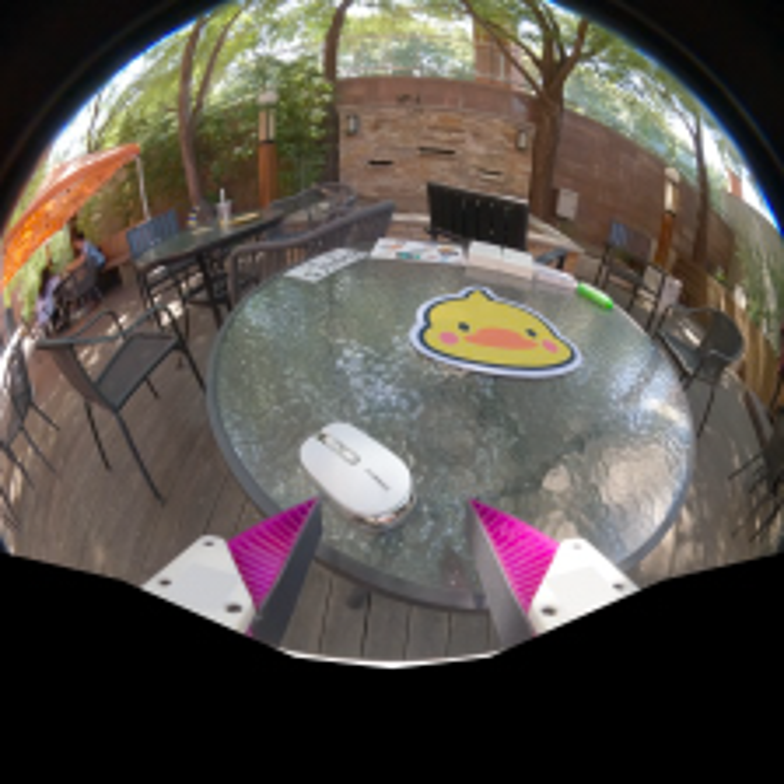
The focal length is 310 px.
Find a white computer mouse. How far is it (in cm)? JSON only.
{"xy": [372, 488], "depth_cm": 21.2}
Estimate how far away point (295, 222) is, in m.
2.201
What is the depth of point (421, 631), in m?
0.665
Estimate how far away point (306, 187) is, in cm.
302.0
